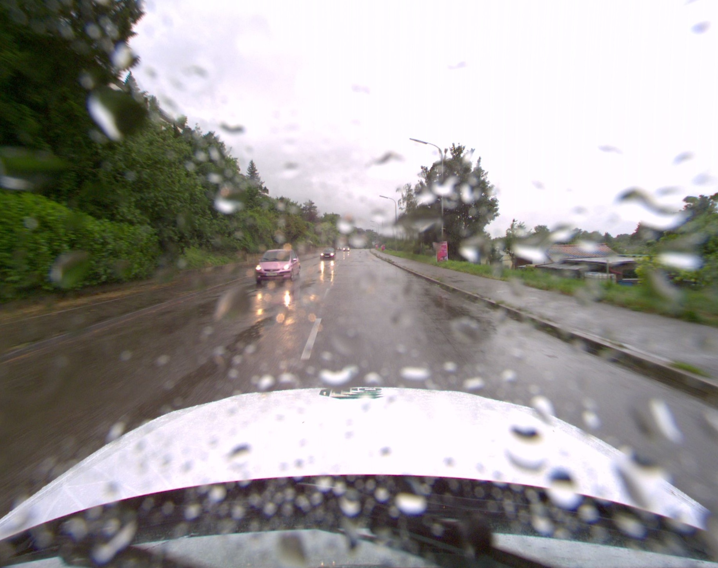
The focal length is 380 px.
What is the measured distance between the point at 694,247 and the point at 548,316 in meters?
16.3

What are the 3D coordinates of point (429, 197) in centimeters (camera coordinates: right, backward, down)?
(864, -4601, -1052)

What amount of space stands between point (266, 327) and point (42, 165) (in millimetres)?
8644

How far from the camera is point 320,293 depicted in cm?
1241

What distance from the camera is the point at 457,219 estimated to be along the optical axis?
128ft

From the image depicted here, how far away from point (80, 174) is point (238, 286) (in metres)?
6.79

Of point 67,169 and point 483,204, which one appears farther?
point 483,204

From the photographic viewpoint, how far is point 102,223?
11674 mm

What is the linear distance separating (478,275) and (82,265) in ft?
50.4

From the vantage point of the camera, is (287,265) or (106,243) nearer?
(106,243)

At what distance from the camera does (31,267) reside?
9.29m

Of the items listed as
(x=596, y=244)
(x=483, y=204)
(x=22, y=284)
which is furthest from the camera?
(x=483, y=204)

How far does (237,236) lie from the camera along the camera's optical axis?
90.1 ft

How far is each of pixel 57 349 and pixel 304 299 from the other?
605 cm

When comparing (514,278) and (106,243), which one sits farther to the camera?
(514,278)

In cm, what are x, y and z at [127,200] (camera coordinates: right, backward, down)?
(-855, -1350, -304)

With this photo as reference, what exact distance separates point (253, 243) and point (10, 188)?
75.4 feet

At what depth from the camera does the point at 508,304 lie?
937 centimetres

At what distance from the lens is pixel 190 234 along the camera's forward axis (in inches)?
641

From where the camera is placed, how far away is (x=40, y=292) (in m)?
10.3

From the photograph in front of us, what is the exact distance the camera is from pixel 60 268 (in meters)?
10.4

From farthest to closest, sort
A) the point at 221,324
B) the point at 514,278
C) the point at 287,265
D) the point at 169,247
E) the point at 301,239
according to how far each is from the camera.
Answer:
1. the point at 301,239
2. the point at 287,265
3. the point at 169,247
4. the point at 514,278
5. the point at 221,324

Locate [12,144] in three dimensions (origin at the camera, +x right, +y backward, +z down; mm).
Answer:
(-9620, -9857, -3793)
